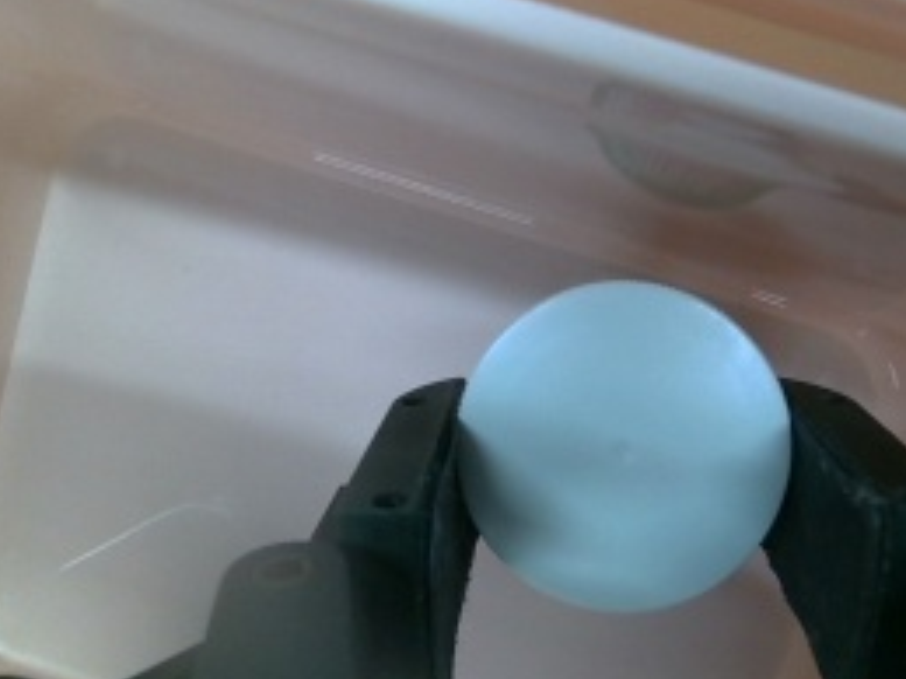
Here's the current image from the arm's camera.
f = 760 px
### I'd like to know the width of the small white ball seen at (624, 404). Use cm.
Roughly 3.9 cm.

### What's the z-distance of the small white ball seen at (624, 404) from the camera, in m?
Roughly 0.089 m.

